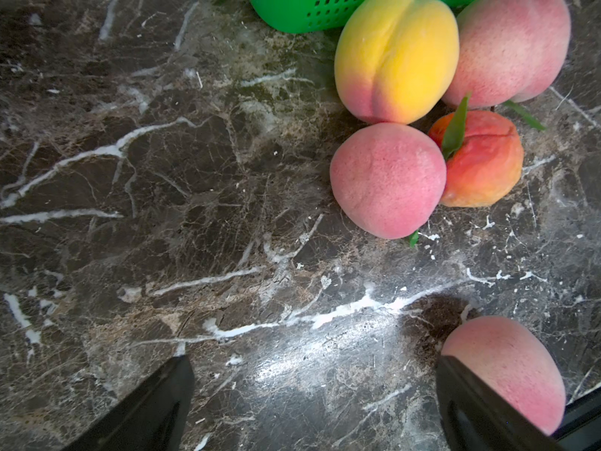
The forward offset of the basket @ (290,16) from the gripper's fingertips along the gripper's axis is 0.166 metres.
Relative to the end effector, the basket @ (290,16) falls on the left.
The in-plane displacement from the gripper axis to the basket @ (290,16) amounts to 0.015 metres left and 0.132 metres up.
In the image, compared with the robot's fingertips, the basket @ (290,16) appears higher.
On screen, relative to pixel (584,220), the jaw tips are lower.
